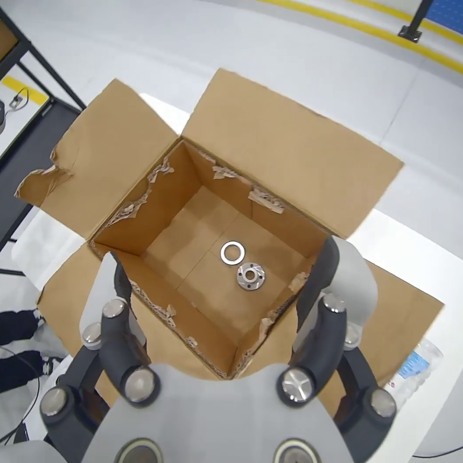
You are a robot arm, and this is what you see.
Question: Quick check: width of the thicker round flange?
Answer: 5.6 centimeters

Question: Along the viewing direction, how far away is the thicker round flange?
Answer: 42.6 centimeters

